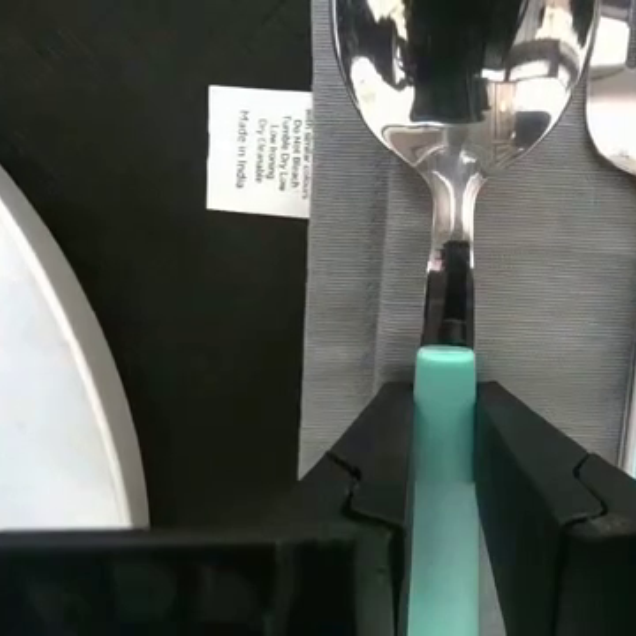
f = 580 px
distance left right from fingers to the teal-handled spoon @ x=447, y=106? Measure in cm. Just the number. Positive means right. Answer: -0.2
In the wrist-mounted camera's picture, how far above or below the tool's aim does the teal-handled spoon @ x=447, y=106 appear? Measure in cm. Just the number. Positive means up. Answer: 5.5
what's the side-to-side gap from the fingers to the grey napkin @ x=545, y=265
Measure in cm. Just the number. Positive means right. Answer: 1.7
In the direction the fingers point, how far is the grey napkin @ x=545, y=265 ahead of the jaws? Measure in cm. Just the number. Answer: 1.0
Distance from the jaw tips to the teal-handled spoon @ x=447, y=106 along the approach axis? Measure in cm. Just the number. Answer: 0.8
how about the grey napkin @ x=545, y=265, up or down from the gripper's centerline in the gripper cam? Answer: up
